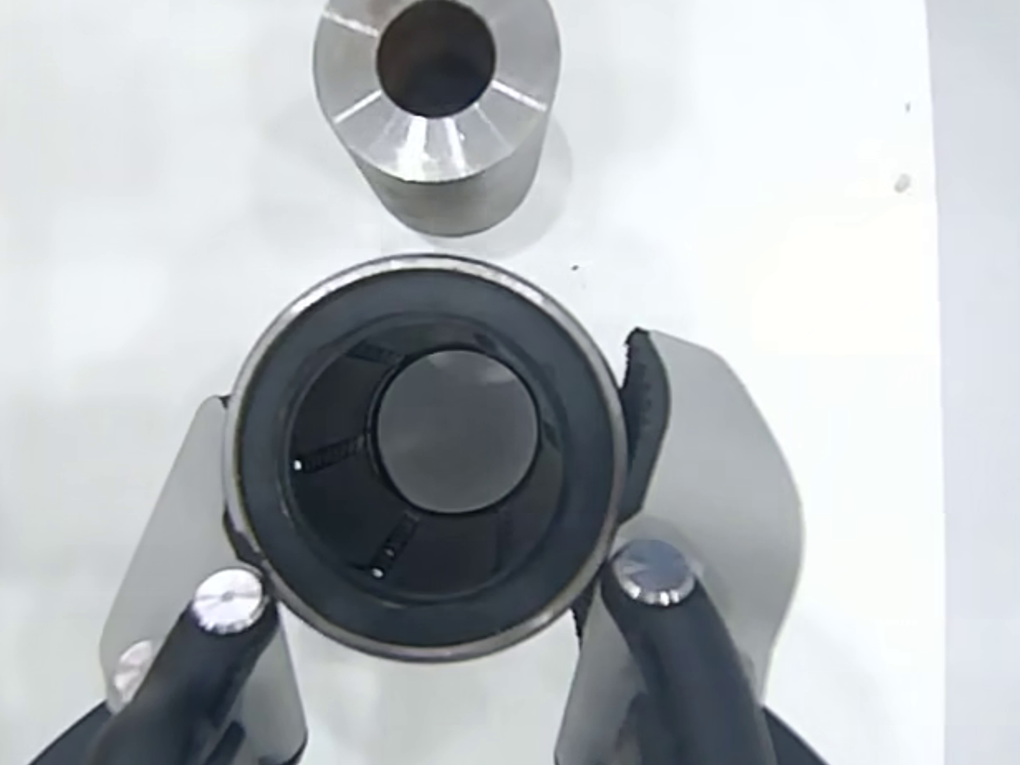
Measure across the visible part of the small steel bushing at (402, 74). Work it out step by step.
Real size ≈ 3.7 cm
Endpoints: (313, 55), (549, 107)
Apparent size = √((549 - 313)² + (107 - 55)²) = 242 px
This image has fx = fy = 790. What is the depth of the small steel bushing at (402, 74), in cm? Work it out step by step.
Distance = focal length · real size / apparent size = 790 · 3.7 / 242 = 12.1 cm
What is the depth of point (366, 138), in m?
0.120
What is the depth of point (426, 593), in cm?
10.0
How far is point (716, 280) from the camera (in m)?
0.164
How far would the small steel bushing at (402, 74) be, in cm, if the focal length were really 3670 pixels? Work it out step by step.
Distance = focal length · real size / apparent size = 3670 · 3.7 / 242 = 56.1 cm
